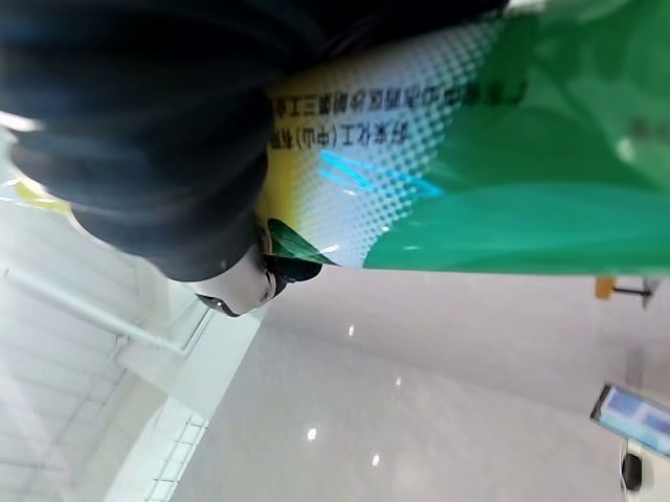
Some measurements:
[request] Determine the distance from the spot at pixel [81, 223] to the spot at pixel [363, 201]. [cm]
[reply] about 6.8 cm
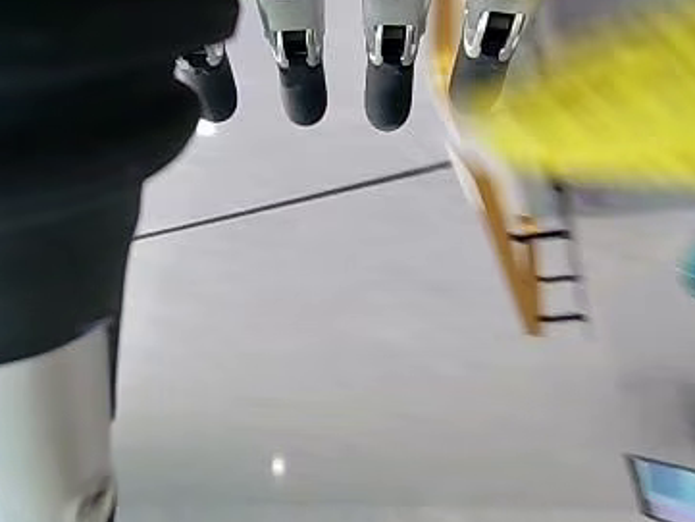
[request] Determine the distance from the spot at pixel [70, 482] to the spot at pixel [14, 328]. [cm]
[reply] about 3.6 cm
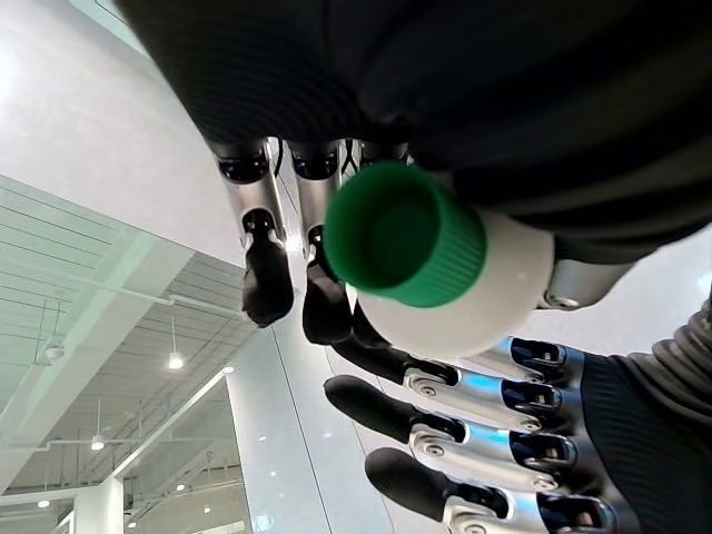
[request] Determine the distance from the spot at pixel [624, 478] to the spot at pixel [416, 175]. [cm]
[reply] about 14.0 cm
